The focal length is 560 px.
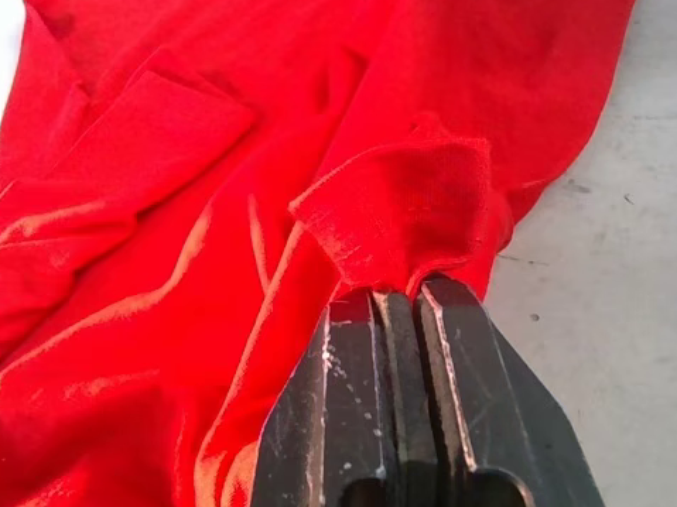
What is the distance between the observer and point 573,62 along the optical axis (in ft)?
0.644

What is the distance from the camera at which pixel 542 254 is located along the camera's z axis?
17.8 centimetres

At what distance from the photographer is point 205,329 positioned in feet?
0.521

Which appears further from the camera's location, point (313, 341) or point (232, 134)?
point (232, 134)

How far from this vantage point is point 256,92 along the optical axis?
22.8 centimetres

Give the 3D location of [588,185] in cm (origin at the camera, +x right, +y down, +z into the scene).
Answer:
(8.6, -2.3, 19.0)

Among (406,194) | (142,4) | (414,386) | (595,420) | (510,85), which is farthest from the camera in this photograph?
(142,4)

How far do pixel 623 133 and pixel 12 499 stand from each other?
0.745 ft

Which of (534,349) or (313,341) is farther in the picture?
(534,349)

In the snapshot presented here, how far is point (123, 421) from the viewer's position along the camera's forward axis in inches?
5.86

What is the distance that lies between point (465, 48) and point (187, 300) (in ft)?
0.415

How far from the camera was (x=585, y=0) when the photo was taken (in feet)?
0.686

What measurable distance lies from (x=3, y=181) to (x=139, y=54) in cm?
8.0

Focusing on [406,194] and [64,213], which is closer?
[406,194]

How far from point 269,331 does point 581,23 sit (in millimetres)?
164

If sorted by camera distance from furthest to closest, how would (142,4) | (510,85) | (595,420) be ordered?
(142,4)
(510,85)
(595,420)

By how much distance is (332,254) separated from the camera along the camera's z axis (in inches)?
3.68

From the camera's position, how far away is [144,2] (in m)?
0.274

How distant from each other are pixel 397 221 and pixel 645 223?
0.123 meters

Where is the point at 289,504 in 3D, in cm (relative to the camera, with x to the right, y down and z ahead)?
(-0.5, 2.6, 5.6)

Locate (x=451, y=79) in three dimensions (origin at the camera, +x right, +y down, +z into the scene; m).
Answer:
(0.038, -0.058, 0.186)

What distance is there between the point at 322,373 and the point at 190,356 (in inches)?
3.86

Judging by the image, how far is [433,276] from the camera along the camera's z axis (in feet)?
0.288
